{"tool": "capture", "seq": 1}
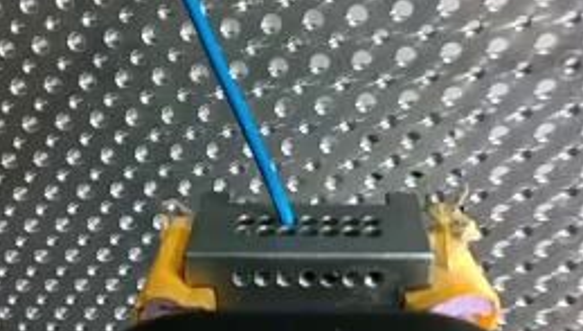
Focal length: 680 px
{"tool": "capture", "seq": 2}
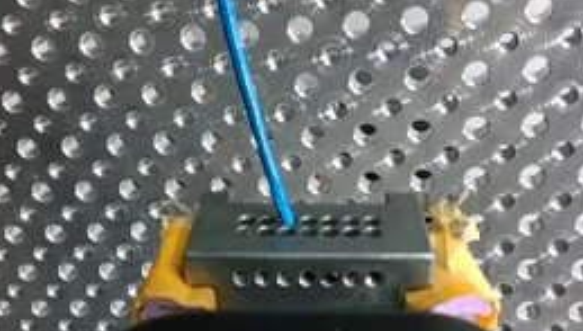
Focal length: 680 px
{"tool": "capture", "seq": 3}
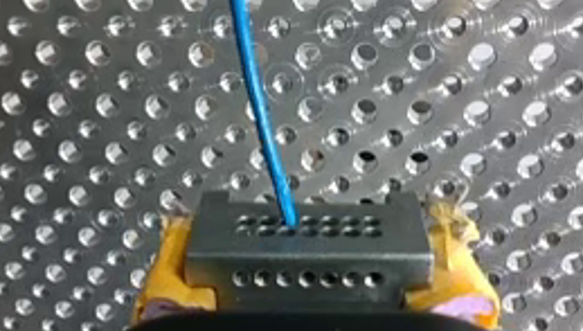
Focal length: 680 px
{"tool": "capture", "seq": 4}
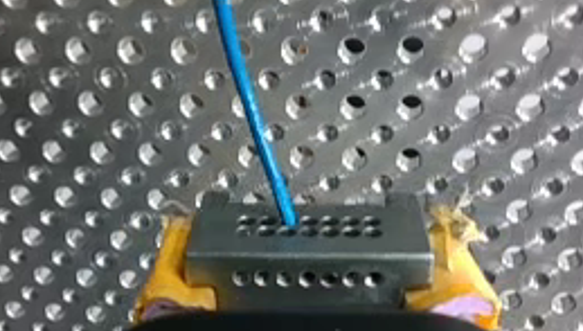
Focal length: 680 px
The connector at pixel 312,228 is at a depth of 13 cm.
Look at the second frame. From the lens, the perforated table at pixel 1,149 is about 28 cm away.
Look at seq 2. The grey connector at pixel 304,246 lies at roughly 12 cm from the camera.
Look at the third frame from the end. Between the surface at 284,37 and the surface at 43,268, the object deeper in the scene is the surface at 43,268.
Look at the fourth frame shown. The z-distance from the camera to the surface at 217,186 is 26 cm.
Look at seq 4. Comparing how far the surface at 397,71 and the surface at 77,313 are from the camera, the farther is the surface at 77,313.
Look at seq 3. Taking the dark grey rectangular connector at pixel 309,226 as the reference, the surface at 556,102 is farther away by 10 cm.
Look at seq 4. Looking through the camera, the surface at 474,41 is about 22 cm away.
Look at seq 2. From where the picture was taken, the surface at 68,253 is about 30 cm away.
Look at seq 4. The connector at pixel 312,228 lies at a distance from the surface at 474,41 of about 12 cm.
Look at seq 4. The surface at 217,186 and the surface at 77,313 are 10 cm apart.
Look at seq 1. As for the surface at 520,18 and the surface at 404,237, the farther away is the surface at 520,18.
